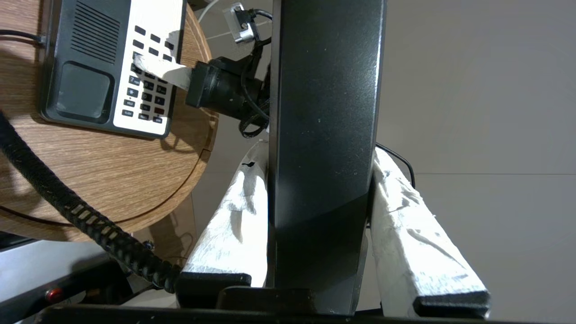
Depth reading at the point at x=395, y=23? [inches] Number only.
31.5
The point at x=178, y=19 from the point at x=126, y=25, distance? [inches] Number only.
3.5
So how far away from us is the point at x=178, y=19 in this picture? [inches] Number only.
16.9
